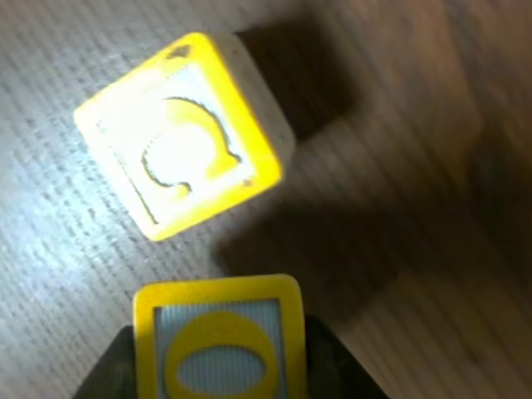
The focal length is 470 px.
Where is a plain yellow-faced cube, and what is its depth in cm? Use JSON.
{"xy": [185, 127], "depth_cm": 8.3}
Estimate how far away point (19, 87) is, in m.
0.123
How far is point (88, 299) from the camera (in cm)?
13.6
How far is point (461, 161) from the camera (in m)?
0.101
